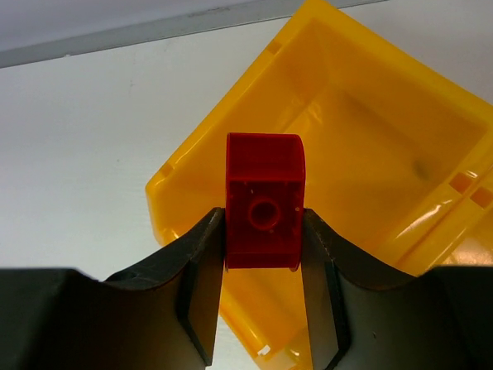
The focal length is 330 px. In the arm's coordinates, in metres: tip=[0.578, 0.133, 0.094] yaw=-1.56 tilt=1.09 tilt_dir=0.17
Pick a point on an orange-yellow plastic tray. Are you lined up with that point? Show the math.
Orange-yellow plastic tray: pixel (401, 142)
Where the gripper would land, going straight down: (261, 215)
Error right in the image ≈ 0.071 m
Error up in the image ≈ 0.051 m
Image right, in the arm's axes = (cos(yaw), sin(yaw)) = (cos(-1.56), sin(-1.56)) = (0.011, -1.000)
Image up, in the arm's axes = (-sin(yaw), cos(yaw)) = (1.000, 0.011)
Move = error right × image right + error up × image up = 0.071 × (0.011, -1.000) + 0.051 × (1.000, 0.011) = (0.052, -0.070) m
Target = tip + move = (0.578, 0.133) + (0.052, -0.070) = (0.630, 0.063) m
Length of the move = √(0.052² + (-0.070)²) = 0.087 m
Lined up (within 0.02 m)? 0.087 ≥ 0.02, so no
